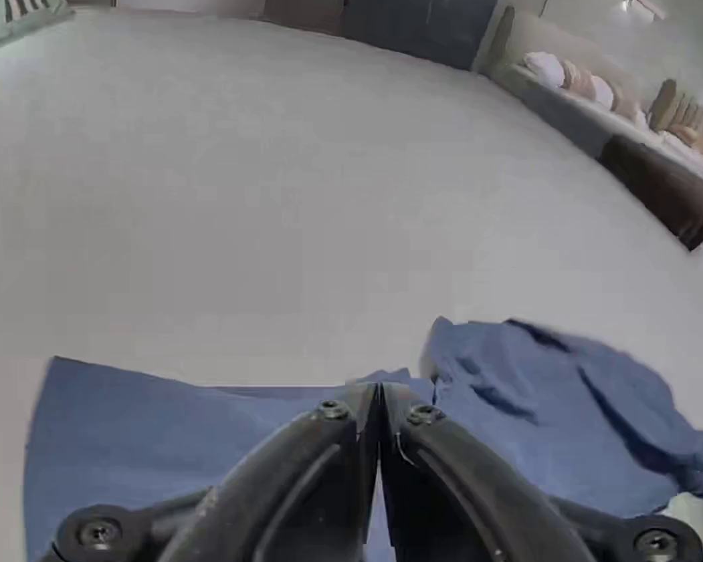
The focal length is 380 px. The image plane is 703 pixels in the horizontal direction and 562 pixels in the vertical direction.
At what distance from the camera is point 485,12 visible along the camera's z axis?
2.33m

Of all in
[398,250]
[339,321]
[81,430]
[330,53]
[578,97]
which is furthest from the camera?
[578,97]

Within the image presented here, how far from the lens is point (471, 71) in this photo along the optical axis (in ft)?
8.92

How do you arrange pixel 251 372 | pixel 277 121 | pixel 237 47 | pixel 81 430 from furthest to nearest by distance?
pixel 237 47 > pixel 277 121 > pixel 251 372 > pixel 81 430

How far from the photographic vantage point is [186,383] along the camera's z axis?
19.4 cm

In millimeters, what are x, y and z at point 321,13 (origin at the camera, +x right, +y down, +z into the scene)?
(-174, -1272, 1514)

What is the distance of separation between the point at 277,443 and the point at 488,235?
36.0 cm

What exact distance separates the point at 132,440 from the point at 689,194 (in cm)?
189.8

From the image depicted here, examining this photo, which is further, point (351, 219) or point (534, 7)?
point (534, 7)

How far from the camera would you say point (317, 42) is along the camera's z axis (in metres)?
0.93

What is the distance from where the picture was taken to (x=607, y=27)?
7.881ft

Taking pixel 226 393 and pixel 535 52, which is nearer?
pixel 226 393

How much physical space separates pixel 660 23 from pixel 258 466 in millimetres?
4649

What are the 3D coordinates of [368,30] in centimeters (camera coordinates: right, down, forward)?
(8.9, -181.9, 236.3)

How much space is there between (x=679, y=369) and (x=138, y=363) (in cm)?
49.3

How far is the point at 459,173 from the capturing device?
1.609 feet

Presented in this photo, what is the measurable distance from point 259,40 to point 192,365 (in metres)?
0.88

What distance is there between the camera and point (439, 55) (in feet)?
8.47

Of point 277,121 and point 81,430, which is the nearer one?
point 81,430

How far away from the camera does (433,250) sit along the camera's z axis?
0.35 m

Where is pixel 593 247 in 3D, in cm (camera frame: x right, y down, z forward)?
(32.7, -3.7, 44.5)

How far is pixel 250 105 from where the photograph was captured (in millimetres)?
480

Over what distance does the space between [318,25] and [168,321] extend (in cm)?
181.9
